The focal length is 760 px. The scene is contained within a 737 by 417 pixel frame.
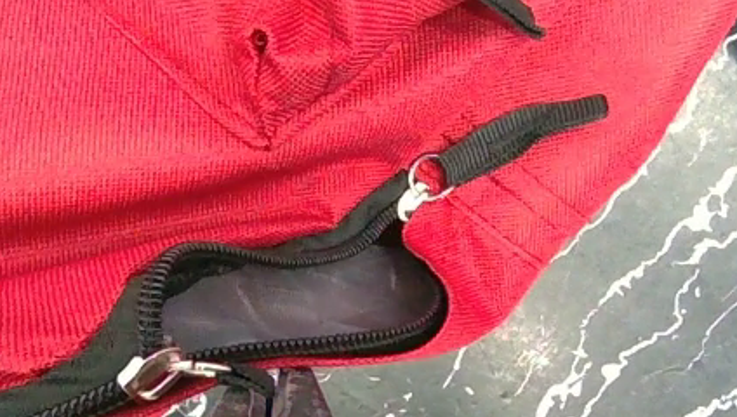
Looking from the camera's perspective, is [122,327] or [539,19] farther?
[539,19]

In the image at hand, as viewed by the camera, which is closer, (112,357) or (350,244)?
(112,357)

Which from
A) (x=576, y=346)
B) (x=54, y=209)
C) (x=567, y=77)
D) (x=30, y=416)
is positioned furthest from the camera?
(x=576, y=346)

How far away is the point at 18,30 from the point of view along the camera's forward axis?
0.18 metres

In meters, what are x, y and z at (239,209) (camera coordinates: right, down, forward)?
(-0.030, 0.001, 0.175)

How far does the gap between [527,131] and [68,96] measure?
10.6 centimetres

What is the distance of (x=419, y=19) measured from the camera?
171mm

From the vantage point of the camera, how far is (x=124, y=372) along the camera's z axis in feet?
0.41

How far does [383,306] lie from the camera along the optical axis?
0.17 m

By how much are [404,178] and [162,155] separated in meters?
0.06

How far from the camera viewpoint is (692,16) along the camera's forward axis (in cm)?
18.7

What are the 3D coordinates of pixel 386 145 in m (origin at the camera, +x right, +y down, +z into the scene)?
(0.004, -0.014, 0.178)

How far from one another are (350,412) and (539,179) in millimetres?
170

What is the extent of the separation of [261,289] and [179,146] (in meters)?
0.04

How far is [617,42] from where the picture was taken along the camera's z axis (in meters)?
0.18

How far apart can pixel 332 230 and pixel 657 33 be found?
8.9 cm

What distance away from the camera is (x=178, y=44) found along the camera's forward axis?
0.18 m

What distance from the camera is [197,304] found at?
149mm

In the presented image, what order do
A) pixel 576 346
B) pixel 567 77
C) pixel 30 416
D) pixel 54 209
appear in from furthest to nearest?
pixel 576 346, pixel 567 77, pixel 54 209, pixel 30 416

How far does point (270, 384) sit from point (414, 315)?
0.168ft

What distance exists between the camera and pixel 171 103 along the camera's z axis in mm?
175

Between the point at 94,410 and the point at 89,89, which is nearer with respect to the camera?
the point at 94,410

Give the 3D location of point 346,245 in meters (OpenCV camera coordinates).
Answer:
(-0.005, 0.009, 0.168)
